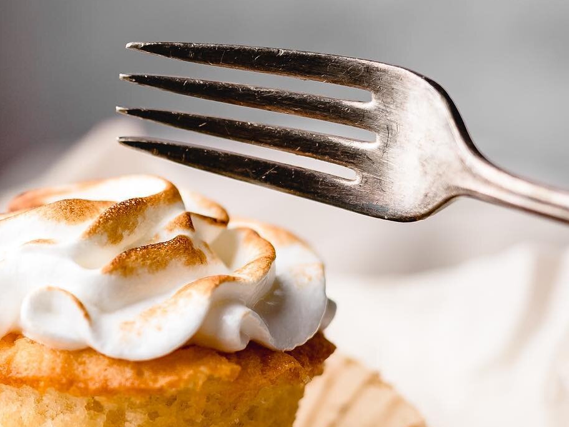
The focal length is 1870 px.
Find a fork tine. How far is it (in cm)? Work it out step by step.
Location: (272, 60)
Edges: (126, 45), (383, 72)
Span in the image = √((383 − 126)² + (72 − 45)²) = 258 px
Real span ≈ 4.4 cm
Distance from the camera = focal length × real span ÷ span in the image = 1870 × 4.4 ÷ 258 = 31.9 cm
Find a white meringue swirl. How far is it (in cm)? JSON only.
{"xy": [127, 273], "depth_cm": 31.2}
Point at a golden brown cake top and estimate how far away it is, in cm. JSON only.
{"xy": [109, 370], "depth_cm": 31.0}
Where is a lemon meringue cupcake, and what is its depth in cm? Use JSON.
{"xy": [115, 351], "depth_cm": 30.8}
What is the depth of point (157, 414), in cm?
31.8
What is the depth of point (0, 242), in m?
0.326
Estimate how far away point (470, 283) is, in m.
0.416
